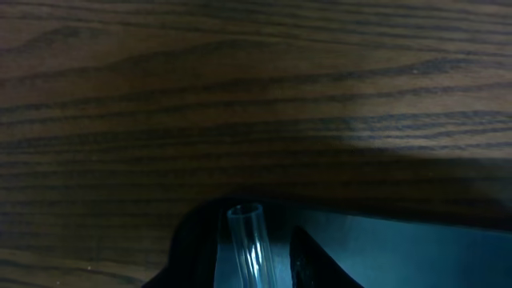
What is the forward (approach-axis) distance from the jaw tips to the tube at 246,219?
Approx. 2.5 centimetres

